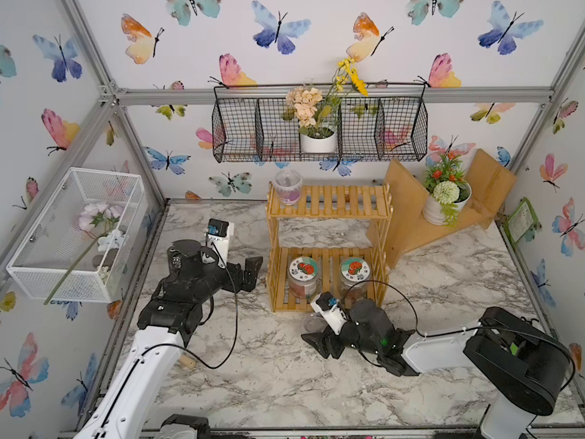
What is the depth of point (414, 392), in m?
0.839
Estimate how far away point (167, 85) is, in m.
0.957
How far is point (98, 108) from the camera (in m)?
0.901
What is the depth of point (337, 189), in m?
0.877
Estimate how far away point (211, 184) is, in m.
1.218
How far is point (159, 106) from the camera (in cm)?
100.2
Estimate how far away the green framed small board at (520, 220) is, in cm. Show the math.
Real size: about 12.0 cm
Edge pixels: (507, 233), (534, 207)
Size in the image = sqrt((534 - 507)^2 + (233 - 207)^2) = 37 px
Focal length: about 350 px
Depth = focal length * real size / size in the image = 350 * 12.0 / 37 = 113.5 cm
